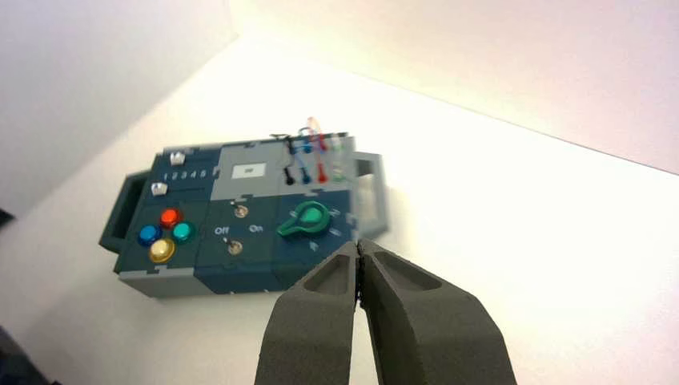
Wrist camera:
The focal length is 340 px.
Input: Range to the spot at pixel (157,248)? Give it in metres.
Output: 0.434 metres.
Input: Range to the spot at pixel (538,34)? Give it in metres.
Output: 0.495 metres.
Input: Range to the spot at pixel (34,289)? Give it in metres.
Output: 0.523 metres.
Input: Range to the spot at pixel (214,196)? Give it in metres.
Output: 0.479 metres.
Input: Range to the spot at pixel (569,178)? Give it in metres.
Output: 0.545 metres.
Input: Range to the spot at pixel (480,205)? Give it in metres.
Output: 0.533 metres.
